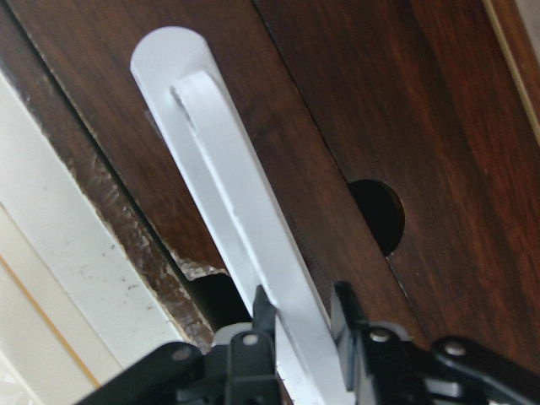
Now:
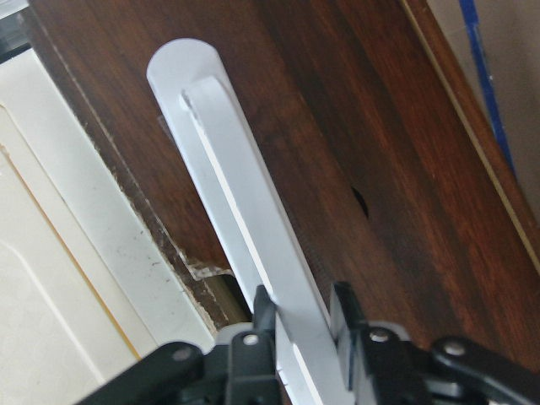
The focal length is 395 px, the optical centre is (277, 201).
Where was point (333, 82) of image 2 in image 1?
[368, 46]
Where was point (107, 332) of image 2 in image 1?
[71, 375]
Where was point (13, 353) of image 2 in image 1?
out of view
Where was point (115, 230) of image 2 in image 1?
[76, 245]
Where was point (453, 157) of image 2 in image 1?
[510, 147]
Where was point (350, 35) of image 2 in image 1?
out of view
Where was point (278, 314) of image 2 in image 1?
moved
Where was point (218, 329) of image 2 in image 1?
hidden
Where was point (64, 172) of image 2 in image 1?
[0, 167]
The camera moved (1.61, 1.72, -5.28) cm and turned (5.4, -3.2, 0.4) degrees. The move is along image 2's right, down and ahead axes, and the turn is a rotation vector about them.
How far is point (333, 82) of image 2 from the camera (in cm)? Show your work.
In image 1: (368, 46)
Lens distortion: small
With the camera's turn undone = (368, 46) rotated by (-5.4, 3.2, -0.4) degrees = (387, 85)
Parallax in x = 387 − 333 = 54 px
Pixels from centre = 387 − 277 = 110 px
Depth = (focal length × move right − pixels from centre × move ahead) / parallax = (395 × 1.61 − 110 × (-5.28)) / 54 = (635.95 − (-580.8)) / 54 = 1216.75 / 54 = 22.5 cm
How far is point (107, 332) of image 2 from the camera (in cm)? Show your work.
In image 1: (71, 375)
Lens distortion: small
With the camera's turn undone = (71, 375) rotated by (-5.4, 3.2, -0.4) degrees = (91, 417)
Parallax in y = 417 − 332 = 85 px
Pixels from centre = 417 − 201 = 216 px
Depth = (focal length × move down − pixels from centre × move ahead) / parallax = (395 × 1.72 − 216 × (-5.28)) / 85 = (679.4 − (-1140.48)) / 85 = 1819.88 / 85 = 21.4 cm
